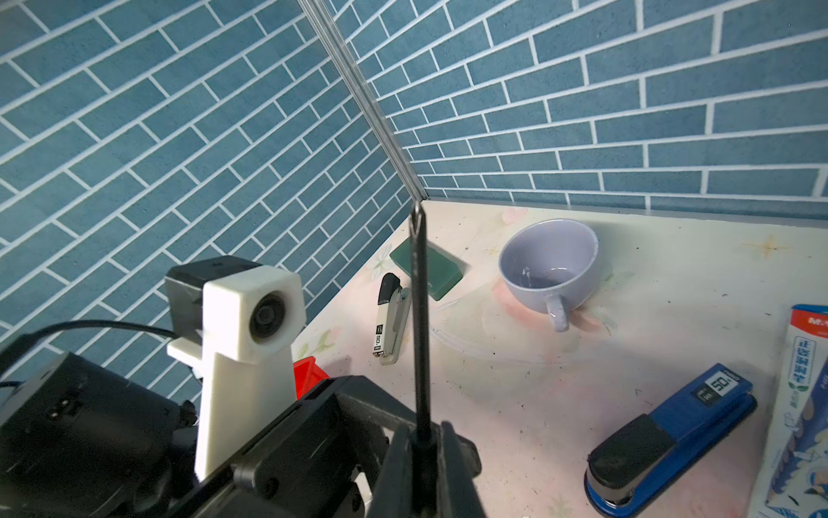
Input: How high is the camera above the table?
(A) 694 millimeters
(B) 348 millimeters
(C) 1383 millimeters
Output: (B)
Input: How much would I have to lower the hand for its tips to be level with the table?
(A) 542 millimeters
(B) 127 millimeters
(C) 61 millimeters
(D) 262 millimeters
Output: (D)
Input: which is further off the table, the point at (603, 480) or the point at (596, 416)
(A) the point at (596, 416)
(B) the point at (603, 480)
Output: (B)
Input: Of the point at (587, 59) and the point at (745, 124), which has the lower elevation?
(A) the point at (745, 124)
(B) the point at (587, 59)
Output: (A)
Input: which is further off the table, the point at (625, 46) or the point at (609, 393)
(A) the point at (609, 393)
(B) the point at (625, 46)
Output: (B)
